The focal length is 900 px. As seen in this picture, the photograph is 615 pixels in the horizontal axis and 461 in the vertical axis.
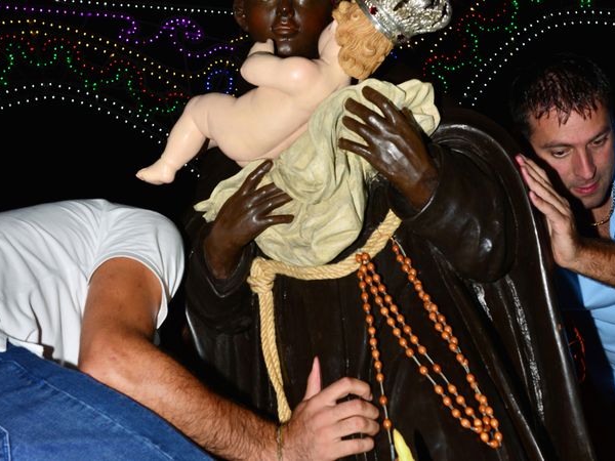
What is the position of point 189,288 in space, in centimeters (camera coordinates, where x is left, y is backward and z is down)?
(24, -179, 12)

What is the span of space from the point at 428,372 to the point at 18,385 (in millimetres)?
659

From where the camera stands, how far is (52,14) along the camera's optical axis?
10.4 feet

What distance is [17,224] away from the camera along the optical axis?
1732 mm

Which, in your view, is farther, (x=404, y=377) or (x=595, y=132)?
(x=595, y=132)

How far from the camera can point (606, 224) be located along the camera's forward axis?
214 cm

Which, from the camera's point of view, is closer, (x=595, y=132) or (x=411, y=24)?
(x=411, y=24)

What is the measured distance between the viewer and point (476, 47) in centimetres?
360

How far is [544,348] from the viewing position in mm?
1538

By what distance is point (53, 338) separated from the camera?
1.66m

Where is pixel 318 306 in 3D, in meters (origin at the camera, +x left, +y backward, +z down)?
(-0.02, -1.65, 0.14)

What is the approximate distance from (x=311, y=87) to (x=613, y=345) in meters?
1.08

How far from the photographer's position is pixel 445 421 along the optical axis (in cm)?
149

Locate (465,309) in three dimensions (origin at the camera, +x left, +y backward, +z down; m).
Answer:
(-0.27, -1.55, 0.14)

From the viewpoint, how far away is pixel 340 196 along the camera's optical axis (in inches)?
58.9

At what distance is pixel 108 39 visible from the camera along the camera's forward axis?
10.4 feet

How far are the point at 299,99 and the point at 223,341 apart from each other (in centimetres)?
58

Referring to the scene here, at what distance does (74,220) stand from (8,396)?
54 centimetres

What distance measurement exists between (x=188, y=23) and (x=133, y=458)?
230 cm

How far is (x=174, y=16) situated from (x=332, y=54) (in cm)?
194
